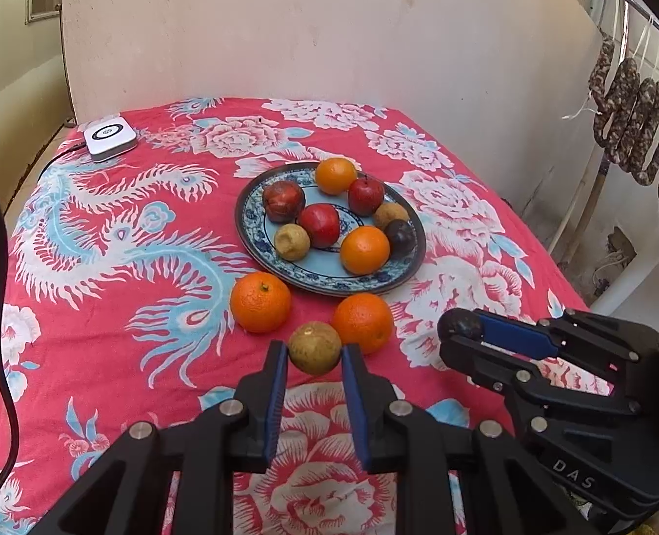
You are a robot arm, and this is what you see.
quick check: the small tan-brown fruit at pixel (314, 347) or pixel (499, 89) closer to cam?
A: the small tan-brown fruit at pixel (314, 347)
B: pixel (499, 89)
A: the small tan-brown fruit at pixel (314, 347)
Of pixel (432, 369) and the blue patterned plate at pixel (251, 234), which is a longer way from the camera?
A: the blue patterned plate at pixel (251, 234)
B: pixel (432, 369)
A: the blue patterned plate at pixel (251, 234)
Which would the camera see as farther away: pixel (119, 380) or pixel (427, 152)?
A: pixel (119, 380)
B: pixel (427, 152)
B: pixel (427, 152)
Distance of pixel (364, 50) from the lens?
A: 24 cm
B: 39 cm
C: 64 cm
D: 103 cm
B: 39 cm
How far does the camera sit from pixel (265, 235)?
A: 21 cm
B: 34 cm
A: 21 cm
Is pixel (279, 285) at less than 30 cm from the camera?
A: Yes
B: No
A: Yes
